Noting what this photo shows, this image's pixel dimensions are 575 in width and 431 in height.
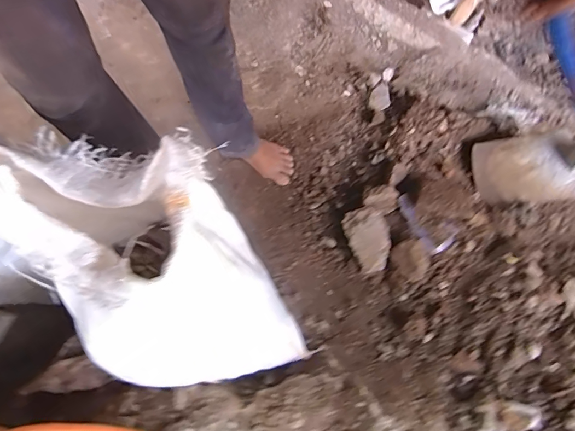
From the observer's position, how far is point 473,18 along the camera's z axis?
1.309 metres

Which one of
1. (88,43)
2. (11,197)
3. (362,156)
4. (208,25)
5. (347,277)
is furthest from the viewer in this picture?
(362,156)

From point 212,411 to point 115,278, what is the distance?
415 mm

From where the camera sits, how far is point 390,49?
3.957 feet

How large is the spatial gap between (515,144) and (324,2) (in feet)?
2.513

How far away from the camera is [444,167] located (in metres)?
0.969

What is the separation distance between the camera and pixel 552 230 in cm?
87.5

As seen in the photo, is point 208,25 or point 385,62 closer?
point 208,25

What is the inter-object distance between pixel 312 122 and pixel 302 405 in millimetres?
724

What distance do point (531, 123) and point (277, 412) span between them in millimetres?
930

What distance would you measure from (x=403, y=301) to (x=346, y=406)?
274mm

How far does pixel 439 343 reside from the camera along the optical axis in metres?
0.799

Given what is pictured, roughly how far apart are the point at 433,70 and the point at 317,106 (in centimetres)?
36.0

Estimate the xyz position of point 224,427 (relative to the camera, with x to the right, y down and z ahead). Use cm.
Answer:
(-10.2, 35.1, 66.1)

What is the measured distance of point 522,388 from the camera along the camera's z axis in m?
0.702

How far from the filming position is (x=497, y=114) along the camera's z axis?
101.3 centimetres

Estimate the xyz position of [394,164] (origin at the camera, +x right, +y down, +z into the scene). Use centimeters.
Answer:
(26.5, -12.4, 94.3)

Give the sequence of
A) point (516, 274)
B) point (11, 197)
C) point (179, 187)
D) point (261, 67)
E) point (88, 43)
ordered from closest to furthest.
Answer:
point (179, 187), point (11, 197), point (88, 43), point (516, 274), point (261, 67)

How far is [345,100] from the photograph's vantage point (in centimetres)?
111.0

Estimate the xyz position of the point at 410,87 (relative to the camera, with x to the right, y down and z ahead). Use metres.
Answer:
(0.348, -0.361, 1.082)

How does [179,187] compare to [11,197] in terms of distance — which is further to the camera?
[11,197]

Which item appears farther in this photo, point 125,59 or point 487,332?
point 125,59

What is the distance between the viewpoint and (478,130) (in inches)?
38.65
